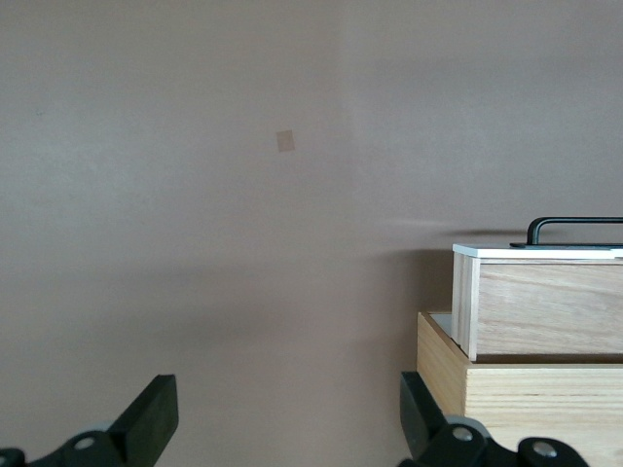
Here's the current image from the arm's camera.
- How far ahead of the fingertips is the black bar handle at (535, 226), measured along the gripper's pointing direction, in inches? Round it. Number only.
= 11
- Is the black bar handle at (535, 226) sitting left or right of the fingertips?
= right
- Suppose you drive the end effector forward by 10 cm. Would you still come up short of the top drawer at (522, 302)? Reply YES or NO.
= YES
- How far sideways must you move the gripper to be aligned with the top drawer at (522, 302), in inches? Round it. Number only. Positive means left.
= -9
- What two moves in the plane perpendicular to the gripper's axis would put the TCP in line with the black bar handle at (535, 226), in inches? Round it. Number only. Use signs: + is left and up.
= -10, 2
